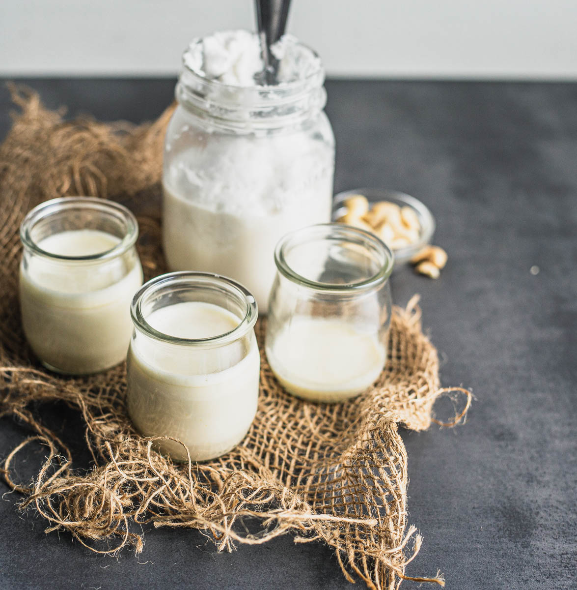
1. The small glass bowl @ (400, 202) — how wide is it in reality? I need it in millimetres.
I'd estimate 66 mm.
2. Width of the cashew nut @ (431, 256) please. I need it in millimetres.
It measures about 10 mm.
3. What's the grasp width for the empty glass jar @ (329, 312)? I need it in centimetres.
6.3 cm or so.
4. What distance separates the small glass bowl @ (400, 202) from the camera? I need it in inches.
29.5 in.
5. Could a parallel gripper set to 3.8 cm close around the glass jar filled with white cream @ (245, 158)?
nope
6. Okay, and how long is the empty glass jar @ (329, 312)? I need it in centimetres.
I make the empty glass jar @ (329, 312) about 9.4 cm.
